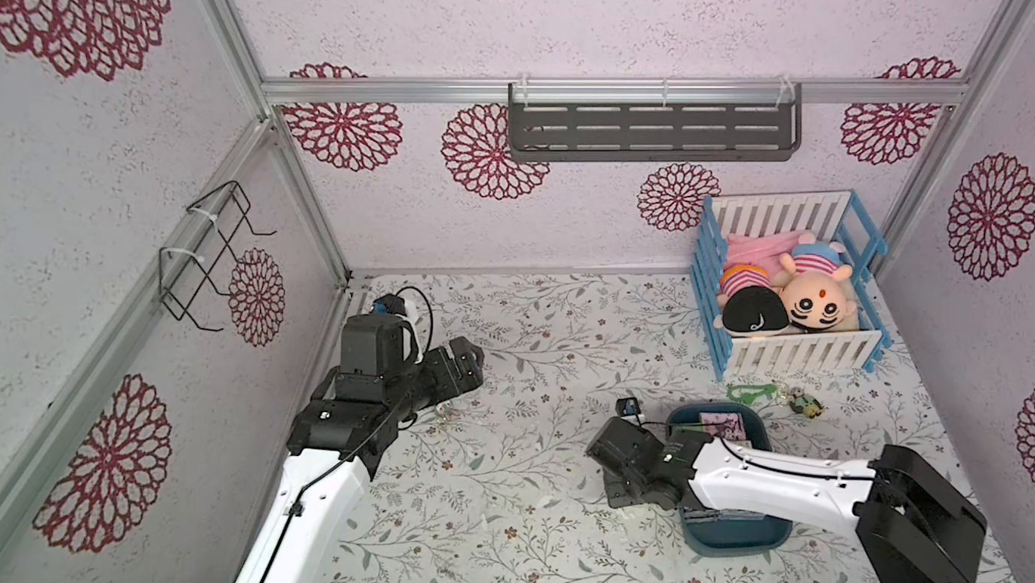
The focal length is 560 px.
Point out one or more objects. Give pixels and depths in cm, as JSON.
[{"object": "blue white toy crib", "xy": [841, 216], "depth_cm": 112.6}, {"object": "sloth figure keychain", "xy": [807, 405], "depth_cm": 100.9}, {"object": "pink plush doll", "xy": [755, 258], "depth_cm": 113.9}, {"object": "black-haired plush doll", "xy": [752, 307], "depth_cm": 101.6}, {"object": "peach face plush doll", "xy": [813, 278], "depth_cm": 104.2}]
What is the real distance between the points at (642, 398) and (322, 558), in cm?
66.3
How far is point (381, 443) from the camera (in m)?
0.54
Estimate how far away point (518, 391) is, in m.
1.05
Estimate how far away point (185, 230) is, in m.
0.78
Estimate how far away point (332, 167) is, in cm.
107.4
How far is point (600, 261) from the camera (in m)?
1.27
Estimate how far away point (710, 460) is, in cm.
59.6
